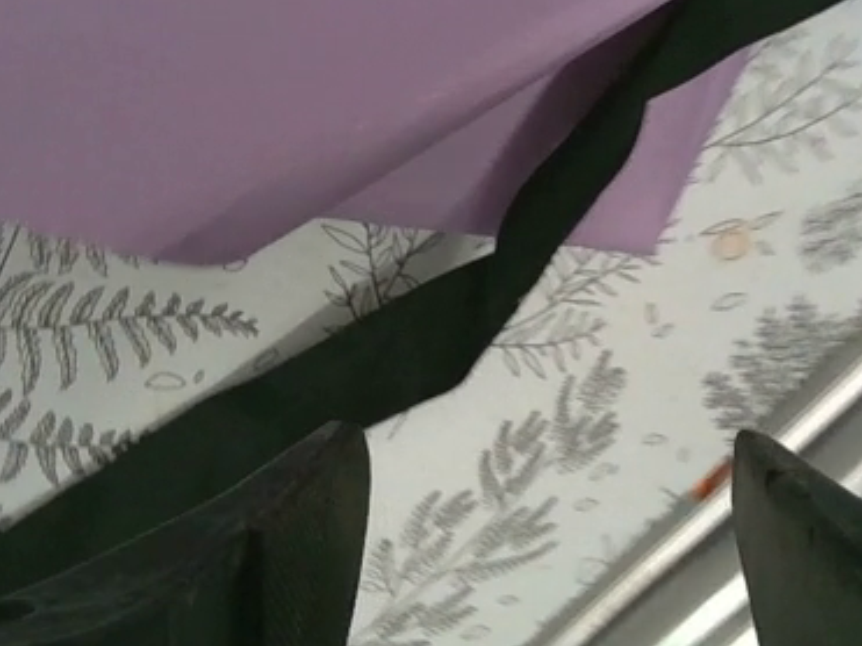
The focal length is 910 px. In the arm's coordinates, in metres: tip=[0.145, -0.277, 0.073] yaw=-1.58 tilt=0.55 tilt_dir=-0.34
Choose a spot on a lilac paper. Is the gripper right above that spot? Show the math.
Lilac paper: pixel (154, 15)
Where the gripper would land: (496, 321)
Error right in the image: about -0.055 m
Error up in the image: about 0.068 m
Image right, in the arm's axes = (cos(yaw), sin(yaw)) = (cos(-1.58), sin(-1.58)) = (-0.009, -1.000)
Image up, in the arm's axes = (-sin(yaw), cos(yaw)) = (1.000, -0.009)
Move = error right * image right + error up * image up = -0.055 * (-0.009, -1.000) + 0.068 * (1.000, -0.009) = (0.068, 0.054) m
Target = tip + move = (0.145, -0.277) + (0.068, 0.054) = (0.213, -0.223) m
Distance to move = sqrt(0.068^2 + 0.054^2) = 0.087 m
Lined up (within 0.02 m)? 0.087 >= 0.02, so no
